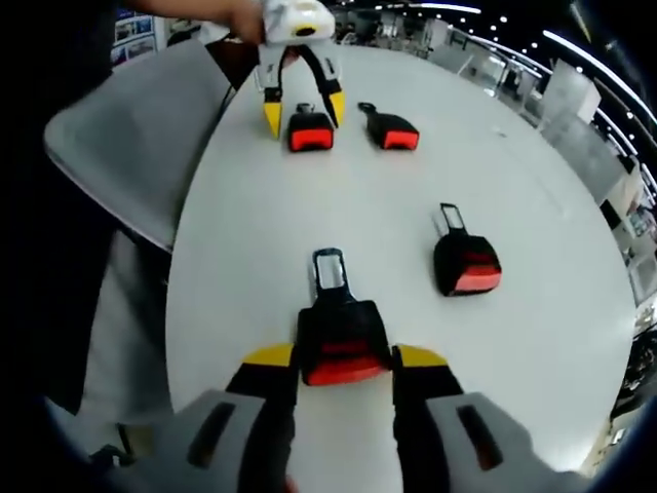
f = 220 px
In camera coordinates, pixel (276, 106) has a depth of 21 centimeters.
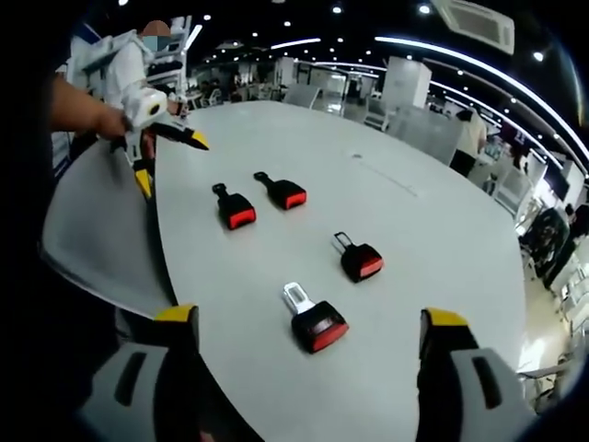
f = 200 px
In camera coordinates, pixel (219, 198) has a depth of 36 centimeters.
